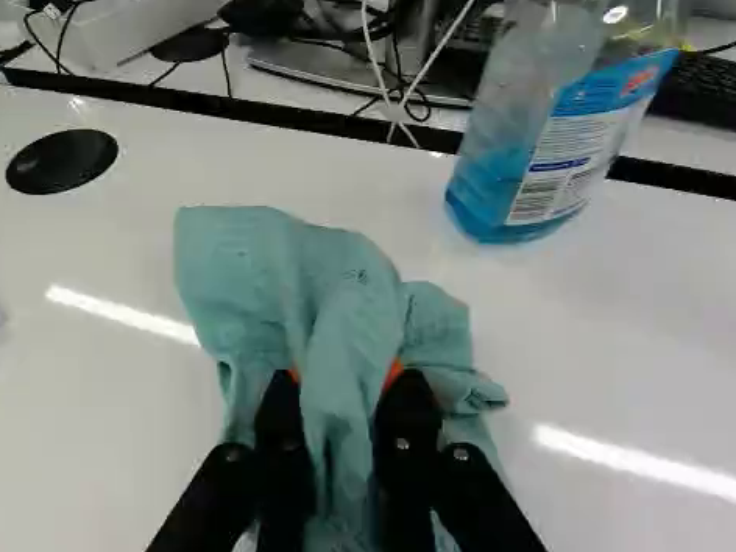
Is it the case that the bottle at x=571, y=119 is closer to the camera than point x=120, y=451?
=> No
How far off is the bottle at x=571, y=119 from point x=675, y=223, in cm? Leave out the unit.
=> 16.3
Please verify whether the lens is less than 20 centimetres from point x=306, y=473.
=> Yes
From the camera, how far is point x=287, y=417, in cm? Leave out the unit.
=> 12.0
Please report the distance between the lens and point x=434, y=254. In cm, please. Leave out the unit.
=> 26.4
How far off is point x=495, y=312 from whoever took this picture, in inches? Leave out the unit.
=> 9.3
